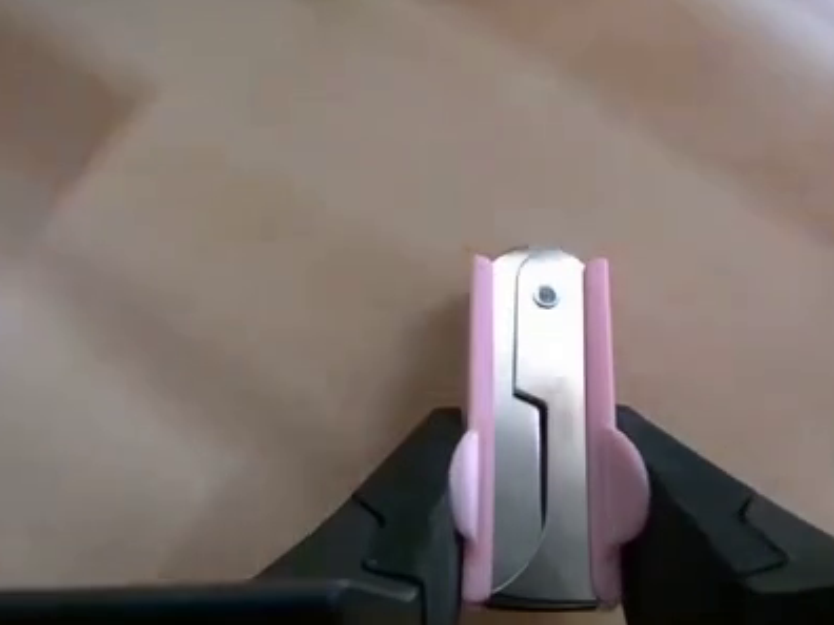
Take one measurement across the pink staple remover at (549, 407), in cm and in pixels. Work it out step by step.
Real size: about 5.0 cm
Edges: (549, 249), (549, 607)
Apparent size = 607 - 249 = 358 px
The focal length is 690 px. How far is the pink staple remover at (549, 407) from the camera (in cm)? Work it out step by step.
Distance = focal length * real size / apparent size = 690 * 5.0 / 358 = 9.6 cm
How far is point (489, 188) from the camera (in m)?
0.123
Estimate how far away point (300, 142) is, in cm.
12.2
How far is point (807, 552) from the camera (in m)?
0.062
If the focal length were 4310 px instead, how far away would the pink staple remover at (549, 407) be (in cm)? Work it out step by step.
Distance = focal length * real size / apparent size = 4310 * 5.0 / 358 = 60.2 cm
